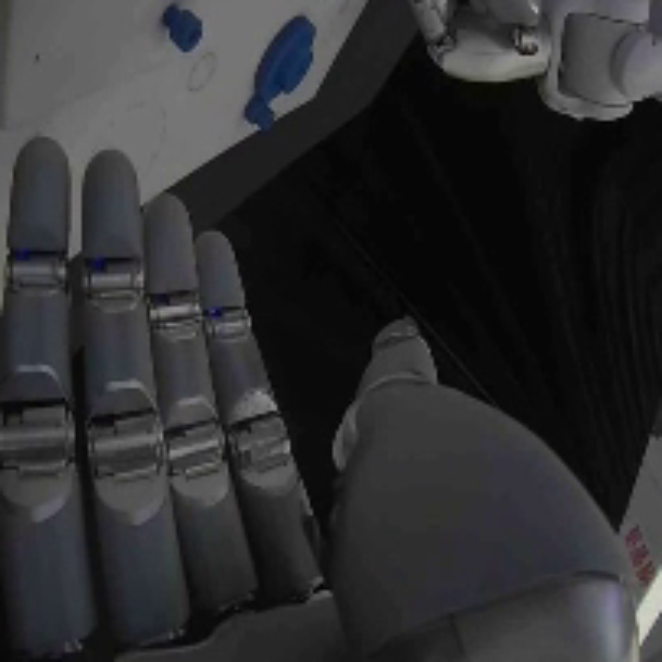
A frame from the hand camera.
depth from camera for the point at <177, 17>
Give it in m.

0.15 m

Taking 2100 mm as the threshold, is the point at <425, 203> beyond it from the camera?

No

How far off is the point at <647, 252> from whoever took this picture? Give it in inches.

48 in

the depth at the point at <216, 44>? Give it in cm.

22 cm

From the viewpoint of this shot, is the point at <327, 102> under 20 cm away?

No

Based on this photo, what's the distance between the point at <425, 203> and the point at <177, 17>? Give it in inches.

32 in

